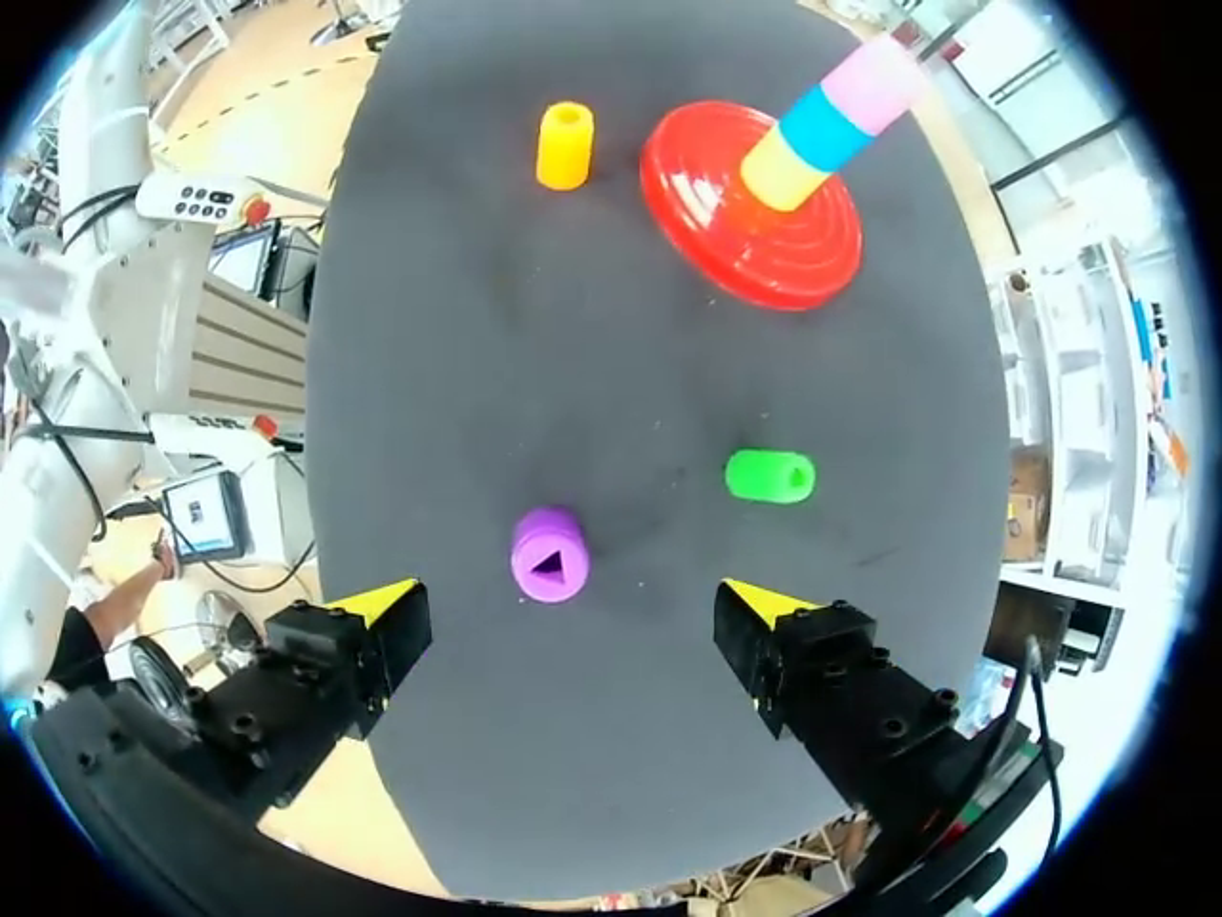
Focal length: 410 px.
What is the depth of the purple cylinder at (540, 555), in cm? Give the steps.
Actual size ≈ 3.2 cm
Edges: (510, 555), (589, 555)
Size in the image = 589 − 510 = 79 px
Depth = focal length × actual size ÷ size in the image = 410 × 3.2 ÷ 79 = 16.6 cm
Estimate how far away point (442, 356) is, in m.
0.207
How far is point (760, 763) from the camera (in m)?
0.231
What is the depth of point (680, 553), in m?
0.222
